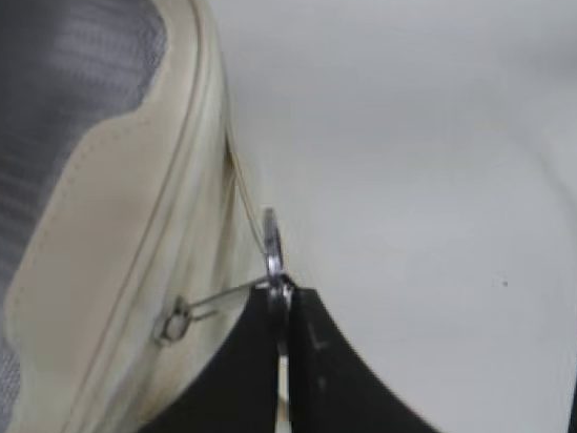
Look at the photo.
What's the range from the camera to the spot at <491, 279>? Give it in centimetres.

25.7 centimetres

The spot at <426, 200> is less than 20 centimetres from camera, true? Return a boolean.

false

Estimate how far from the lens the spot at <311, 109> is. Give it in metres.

0.287 metres

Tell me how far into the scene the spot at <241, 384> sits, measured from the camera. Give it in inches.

3.1 inches

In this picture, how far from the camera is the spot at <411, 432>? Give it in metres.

0.069 metres

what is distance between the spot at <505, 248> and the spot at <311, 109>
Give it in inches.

4.8 inches

